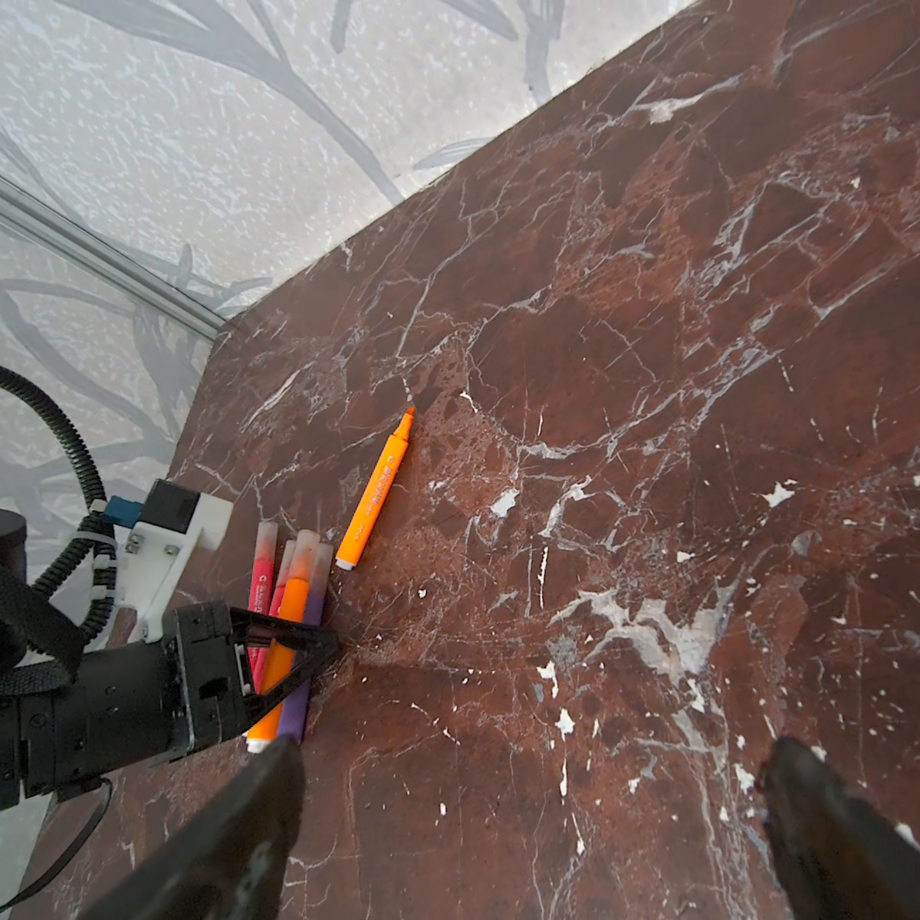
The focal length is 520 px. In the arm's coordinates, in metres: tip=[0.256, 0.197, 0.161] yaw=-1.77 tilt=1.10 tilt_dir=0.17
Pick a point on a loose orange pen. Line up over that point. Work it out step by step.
Loose orange pen: at (376, 490)
Spot straight below the gripper: (745, 767)
Error right in the picture ≈ -0.227 m
Error up in the picture ≈ 0.173 m
Picture right, in the arm's axes = (cos(yaw), sin(yaw)) = (cos(-1.77), sin(-1.77)) = (-0.198, -0.980)
Picture up, in the arm's axes = (-sin(yaw), cos(yaw)) = (0.980, -0.198)
Move = error right * picture right + error up * picture up = -0.227 * (-0.198, -0.980) + 0.173 * (0.980, -0.198) = (0.214, 0.188) m
Goal = tip + move = (0.256, 0.197) + (0.214, 0.188) = (0.470, 0.385) m
Length of the move = sqrt(0.214^2 + 0.188^2) = 0.285 m
Lined up to begin with (within 0.02 m)? 0.285 >= 0.02, so no
